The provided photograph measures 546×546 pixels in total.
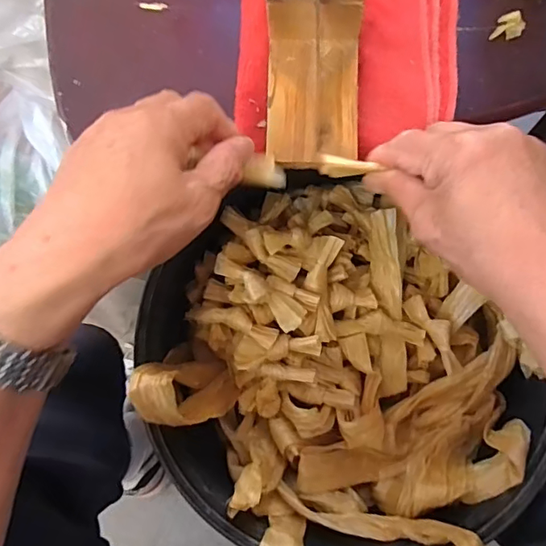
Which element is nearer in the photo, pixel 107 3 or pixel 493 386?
pixel 107 3

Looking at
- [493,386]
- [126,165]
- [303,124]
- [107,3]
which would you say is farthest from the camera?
[493,386]

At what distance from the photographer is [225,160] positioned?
279 mm

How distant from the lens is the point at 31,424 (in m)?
0.252

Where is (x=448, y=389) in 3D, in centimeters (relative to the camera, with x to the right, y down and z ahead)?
(15.7, 10.4, 45.1)

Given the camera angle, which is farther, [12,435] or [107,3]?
[107,3]

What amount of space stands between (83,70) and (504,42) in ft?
1.007

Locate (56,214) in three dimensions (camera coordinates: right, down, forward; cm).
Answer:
(-9.6, -2.6, 23.4)

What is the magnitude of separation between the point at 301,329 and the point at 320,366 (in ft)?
0.143

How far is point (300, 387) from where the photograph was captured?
0.439m

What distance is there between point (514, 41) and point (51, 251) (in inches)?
13.46

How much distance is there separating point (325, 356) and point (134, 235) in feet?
0.839

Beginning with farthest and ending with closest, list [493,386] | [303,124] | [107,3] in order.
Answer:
[493,386], [107,3], [303,124]

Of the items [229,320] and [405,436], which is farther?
[405,436]

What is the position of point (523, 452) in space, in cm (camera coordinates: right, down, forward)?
(18.7, 13.3, 37.3)

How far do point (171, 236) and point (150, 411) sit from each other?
0.154 meters

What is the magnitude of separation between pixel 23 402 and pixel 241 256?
0.214 meters

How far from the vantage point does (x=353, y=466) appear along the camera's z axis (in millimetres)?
445

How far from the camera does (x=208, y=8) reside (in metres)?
0.373

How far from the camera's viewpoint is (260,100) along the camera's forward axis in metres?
0.350

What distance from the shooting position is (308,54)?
0.336 m

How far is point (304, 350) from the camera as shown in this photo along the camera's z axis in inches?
16.43

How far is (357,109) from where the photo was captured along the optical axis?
0.332 metres
